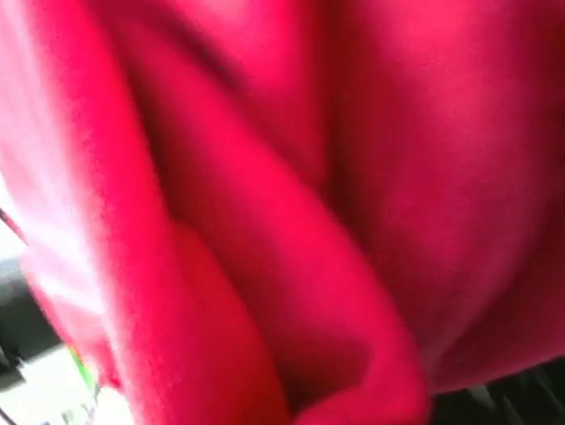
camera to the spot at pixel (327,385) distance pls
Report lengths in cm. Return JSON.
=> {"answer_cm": 8.6}
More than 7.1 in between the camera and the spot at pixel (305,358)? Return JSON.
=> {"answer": false}
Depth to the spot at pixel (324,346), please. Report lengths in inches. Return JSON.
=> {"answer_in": 3.4}
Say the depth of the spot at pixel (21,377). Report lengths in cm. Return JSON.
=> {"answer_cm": 49.3}
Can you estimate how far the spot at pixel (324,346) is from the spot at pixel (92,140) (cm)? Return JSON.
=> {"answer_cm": 4.4}
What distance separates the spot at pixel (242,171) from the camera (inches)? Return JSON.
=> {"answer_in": 3.6}
